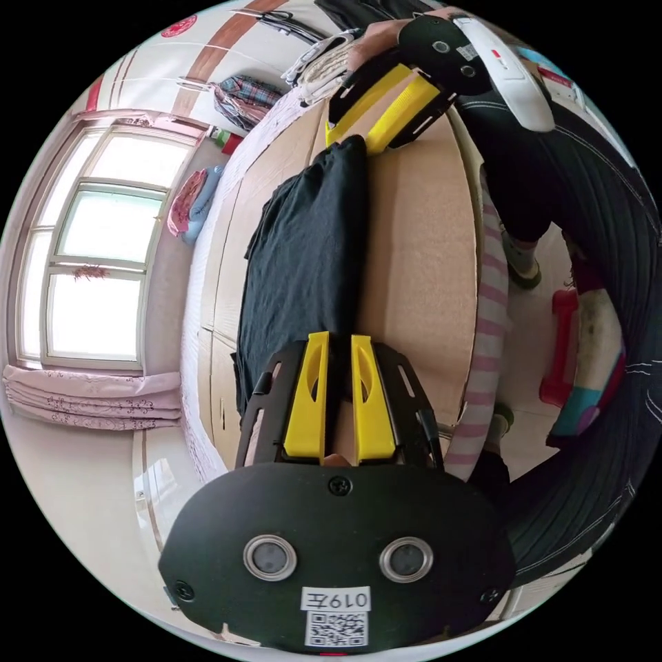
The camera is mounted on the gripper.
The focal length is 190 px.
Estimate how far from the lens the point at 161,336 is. 2.39 metres
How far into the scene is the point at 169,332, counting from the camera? 2.48 metres
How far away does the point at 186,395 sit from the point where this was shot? 2.25 metres
